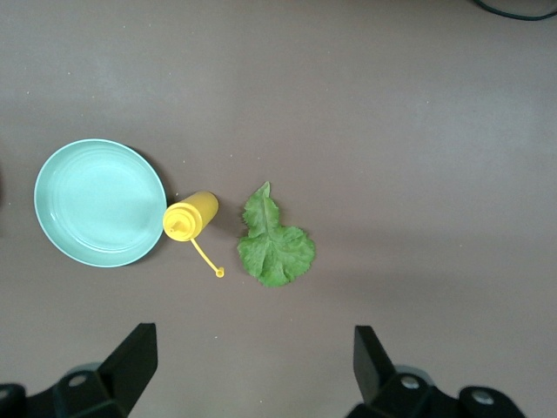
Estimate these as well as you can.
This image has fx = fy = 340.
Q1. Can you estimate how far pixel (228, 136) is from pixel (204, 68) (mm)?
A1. around 105 mm

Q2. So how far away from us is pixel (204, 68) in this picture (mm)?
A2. around 500 mm

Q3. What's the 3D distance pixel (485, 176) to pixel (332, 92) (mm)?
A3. around 282 mm

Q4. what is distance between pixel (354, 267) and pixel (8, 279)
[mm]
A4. around 577 mm

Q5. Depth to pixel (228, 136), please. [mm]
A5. around 520 mm

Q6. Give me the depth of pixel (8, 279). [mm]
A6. around 554 mm

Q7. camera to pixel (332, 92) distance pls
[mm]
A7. around 512 mm

